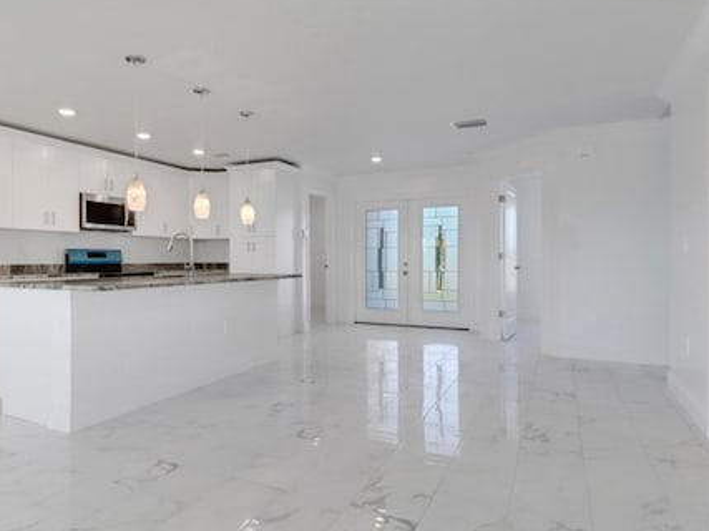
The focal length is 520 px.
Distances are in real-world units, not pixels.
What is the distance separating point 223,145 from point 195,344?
9.26 ft

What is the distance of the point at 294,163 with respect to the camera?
24.5 feet

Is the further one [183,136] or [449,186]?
[449,186]

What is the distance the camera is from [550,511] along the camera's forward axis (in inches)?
92.2

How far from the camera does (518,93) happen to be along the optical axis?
4664 mm

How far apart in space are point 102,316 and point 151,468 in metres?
1.27

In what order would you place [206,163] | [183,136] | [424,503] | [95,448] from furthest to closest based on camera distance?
[206,163] → [183,136] → [95,448] → [424,503]

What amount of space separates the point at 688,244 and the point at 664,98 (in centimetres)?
144

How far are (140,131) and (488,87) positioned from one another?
3565 millimetres

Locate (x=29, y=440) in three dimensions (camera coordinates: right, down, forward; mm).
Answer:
(-1996, 1074, 2994)

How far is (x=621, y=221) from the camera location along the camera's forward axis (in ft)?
19.0

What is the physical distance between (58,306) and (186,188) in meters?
4.66

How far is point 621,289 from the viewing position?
5.80 m

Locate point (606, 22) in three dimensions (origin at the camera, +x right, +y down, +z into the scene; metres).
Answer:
(1.50, -1.46, 3.33)

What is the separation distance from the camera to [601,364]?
18.6ft

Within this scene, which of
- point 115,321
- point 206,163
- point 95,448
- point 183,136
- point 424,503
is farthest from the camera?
point 206,163

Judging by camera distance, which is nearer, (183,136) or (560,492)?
(560,492)

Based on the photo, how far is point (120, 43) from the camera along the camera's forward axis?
3266mm

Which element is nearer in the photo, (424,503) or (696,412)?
(424,503)

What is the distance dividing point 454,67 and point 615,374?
129 inches

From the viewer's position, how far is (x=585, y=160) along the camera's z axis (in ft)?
19.6

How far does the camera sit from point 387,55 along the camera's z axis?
366 cm

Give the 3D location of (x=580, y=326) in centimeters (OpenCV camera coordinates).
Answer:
(245, 67, 599)
